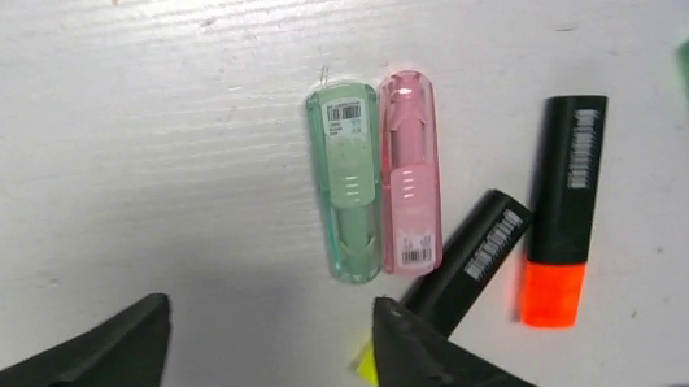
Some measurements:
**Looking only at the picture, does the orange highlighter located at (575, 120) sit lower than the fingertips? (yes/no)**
No.

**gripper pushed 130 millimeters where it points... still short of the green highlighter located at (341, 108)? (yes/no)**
no

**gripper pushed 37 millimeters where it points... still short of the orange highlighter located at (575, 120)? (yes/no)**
yes

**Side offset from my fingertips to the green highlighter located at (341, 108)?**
My estimate is 26 millimeters right.

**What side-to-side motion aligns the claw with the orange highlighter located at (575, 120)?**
Looks like 124 millimeters right.

